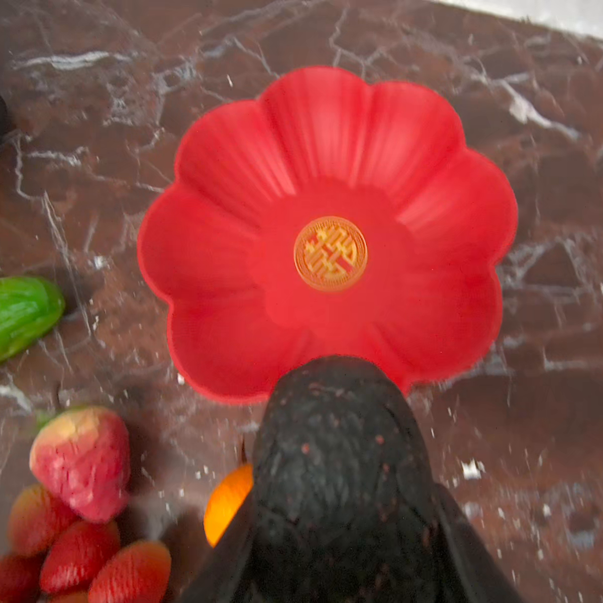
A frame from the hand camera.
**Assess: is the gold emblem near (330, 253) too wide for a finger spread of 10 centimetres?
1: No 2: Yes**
1

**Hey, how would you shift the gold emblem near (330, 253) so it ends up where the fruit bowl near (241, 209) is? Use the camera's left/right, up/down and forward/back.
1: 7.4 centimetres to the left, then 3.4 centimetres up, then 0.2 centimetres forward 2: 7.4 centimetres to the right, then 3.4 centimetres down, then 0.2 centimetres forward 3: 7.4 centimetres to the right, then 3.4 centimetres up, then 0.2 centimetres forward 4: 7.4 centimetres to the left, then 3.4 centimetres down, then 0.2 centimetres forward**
1

